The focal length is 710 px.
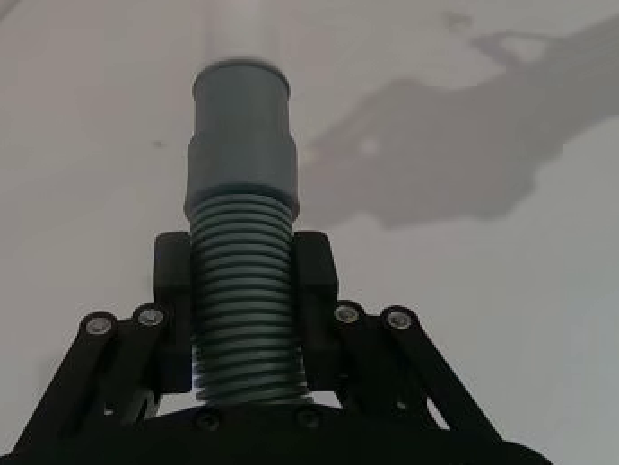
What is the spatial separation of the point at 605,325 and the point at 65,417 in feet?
0.81

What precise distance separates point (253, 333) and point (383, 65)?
286 millimetres

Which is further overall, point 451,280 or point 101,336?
point 451,280

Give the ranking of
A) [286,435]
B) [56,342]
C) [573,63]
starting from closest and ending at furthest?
[286,435]
[56,342]
[573,63]

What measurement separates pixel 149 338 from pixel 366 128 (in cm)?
25.5

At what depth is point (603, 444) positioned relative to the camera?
27.4 centimetres

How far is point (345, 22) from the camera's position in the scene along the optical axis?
42.6 centimetres

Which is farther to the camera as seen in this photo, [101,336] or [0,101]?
[0,101]

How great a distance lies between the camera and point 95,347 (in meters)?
0.13

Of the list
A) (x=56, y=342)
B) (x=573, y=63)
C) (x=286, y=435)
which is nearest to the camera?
(x=286, y=435)

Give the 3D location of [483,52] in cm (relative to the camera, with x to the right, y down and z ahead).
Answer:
(9.6, -10.1, 40.2)

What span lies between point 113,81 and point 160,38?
4.6 centimetres

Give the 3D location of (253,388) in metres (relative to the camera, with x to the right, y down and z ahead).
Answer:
(-0.011, 0.030, 0.139)

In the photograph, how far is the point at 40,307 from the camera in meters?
0.30

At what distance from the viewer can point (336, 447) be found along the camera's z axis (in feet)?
0.34

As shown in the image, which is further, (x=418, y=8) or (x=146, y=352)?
(x=418, y=8)

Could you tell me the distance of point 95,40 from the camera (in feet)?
1.36

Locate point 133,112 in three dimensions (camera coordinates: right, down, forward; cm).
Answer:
(-9.6, -6.6, 37.6)

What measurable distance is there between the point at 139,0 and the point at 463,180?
24.1 cm

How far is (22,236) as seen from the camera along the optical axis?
32.0 centimetres

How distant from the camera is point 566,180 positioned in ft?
1.14

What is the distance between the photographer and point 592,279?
0.32 meters

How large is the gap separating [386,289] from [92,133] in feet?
0.57
